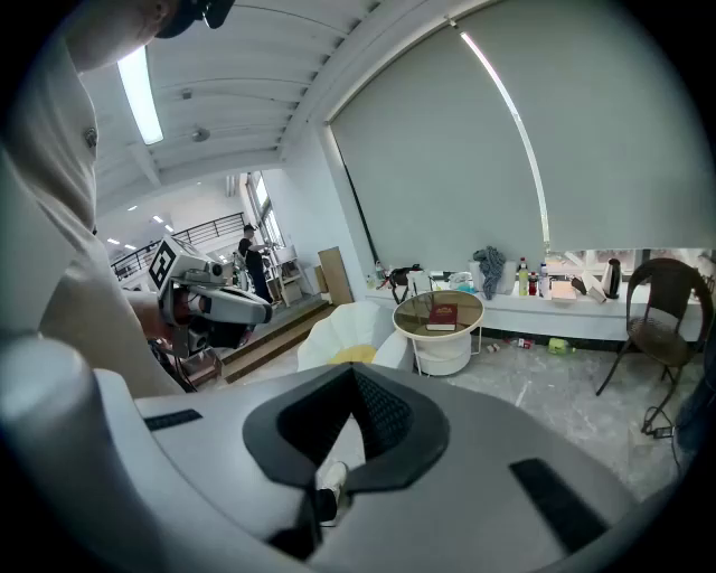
Input: Tell me how far into the scene the surface at (245, 393) sits, measured from the camera. I need it in m. Answer in JSON.
Output: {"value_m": 0.06}
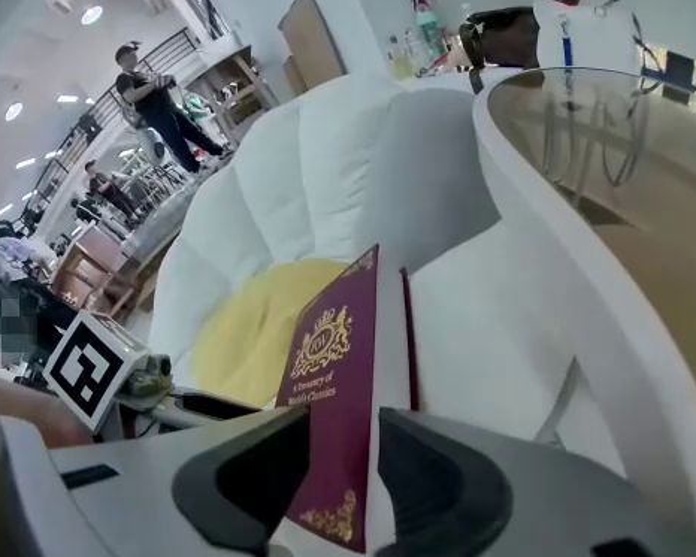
Input: Tell me how far into the scene the surface at (232, 194) sits, measured from the camera. I need it in m. Answer in JSON.
Output: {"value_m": 0.56}
